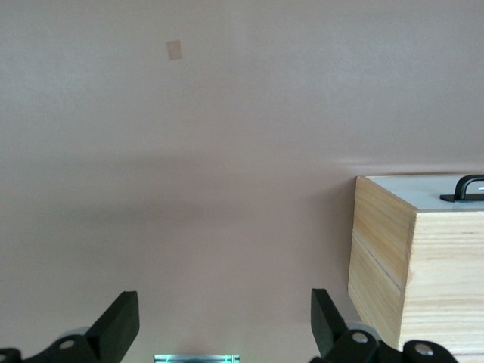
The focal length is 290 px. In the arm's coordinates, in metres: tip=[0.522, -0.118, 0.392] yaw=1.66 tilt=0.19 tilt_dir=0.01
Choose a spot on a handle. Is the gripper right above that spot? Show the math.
Handle: pixel (459, 196)
Going straight down, the gripper lands at: (241, 160)
Offset right in the image ≈ 0.301 m
Offset up in the image ≈ -0.024 m
Image right, in the arm's axes = (cos(yaw), sin(yaw)) = (cos(1.66), sin(1.66)) = (-0.089, 0.996)
Image up, in the arm's axes = (-sin(yaw), cos(yaw)) = (-0.996, -0.089)
Move = offset right · image right + offset up · image up = 0.301 · (-0.089, 0.996) + (-0.024) · (-0.996, -0.089) = (-0.003, 0.302) m
Goal = tip + move = (0.522, -0.118) + (-0.003, 0.302) = (0.519, 0.184) m
Length of the move = √((-0.003)² + 0.302²) = 0.302 m
Lined up (within 0.02 m)? 0.302 ≥ 0.02, so no
